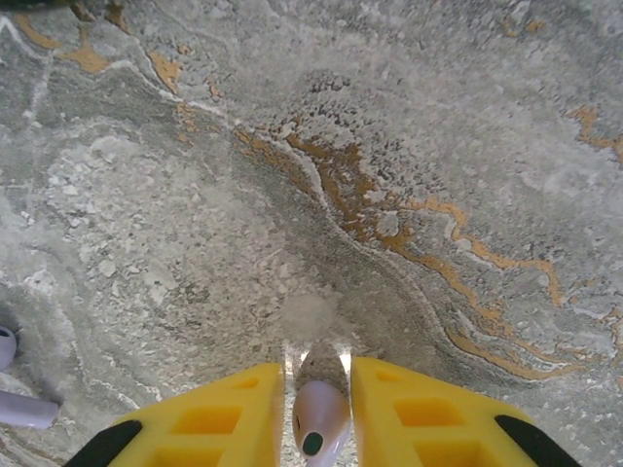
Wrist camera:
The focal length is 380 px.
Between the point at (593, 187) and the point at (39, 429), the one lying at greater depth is the point at (39, 429).
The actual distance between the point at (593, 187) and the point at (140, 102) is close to 94 millimeters.
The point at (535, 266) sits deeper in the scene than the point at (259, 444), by 22 millimeters.
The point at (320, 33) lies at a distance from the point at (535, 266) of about 66 millimeters.
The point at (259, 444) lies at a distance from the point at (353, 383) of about 33 millimeters.
